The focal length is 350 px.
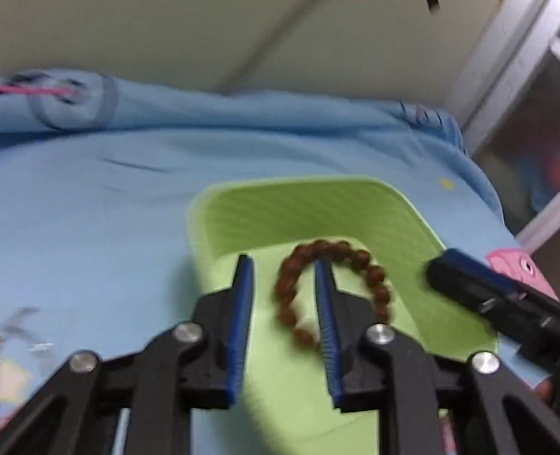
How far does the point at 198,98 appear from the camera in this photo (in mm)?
279

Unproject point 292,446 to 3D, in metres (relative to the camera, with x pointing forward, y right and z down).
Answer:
(0.126, 0.005, 0.093)

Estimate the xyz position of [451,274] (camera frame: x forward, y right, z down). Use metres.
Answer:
(0.170, 0.092, 0.027)

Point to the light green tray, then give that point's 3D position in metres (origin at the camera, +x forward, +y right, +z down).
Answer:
(278, 196), at (0.233, -0.001, -0.021)

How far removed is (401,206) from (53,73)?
0.997ft

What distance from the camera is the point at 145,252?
8.59 inches

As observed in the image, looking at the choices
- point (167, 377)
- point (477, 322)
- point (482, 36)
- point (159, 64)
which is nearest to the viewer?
point (167, 377)

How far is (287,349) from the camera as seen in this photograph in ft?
0.668

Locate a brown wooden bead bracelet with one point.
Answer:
[377,276]

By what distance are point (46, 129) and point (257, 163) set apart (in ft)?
0.615

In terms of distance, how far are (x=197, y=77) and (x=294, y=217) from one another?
169 mm

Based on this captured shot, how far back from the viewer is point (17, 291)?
16.4 centimetres

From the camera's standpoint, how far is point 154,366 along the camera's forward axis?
0.068m

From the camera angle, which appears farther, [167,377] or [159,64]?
[159,64]

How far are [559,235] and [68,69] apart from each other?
64.8 centimetres

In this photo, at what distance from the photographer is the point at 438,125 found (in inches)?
17.89

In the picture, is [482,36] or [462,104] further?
[462,104]

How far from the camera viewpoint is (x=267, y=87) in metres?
0.348

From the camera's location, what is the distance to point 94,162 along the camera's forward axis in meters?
0.239
